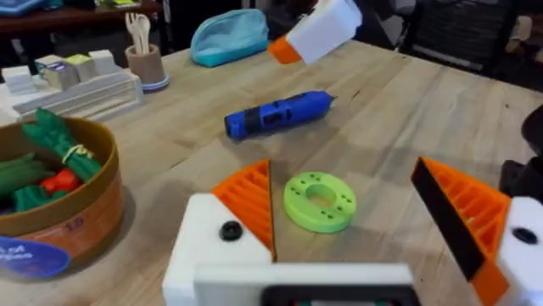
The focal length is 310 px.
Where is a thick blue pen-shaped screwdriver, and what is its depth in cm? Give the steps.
Position in the image: (302, 107)
Opposite edges: (276, 100), (284, 126)
Size in the image = sqrt((284 - 276)**2 + (126 - 100)**2) = 27 px
Actual size ~ 4.3 cm
Distance from the camera = focal length * actual size / size in the image = 310 * 4.3 / 27 = 49.4 cm
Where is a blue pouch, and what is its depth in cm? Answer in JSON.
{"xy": [231, 35], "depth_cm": 70.8}
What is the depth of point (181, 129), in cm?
49.3
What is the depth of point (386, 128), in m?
0.547
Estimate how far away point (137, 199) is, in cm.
37.0
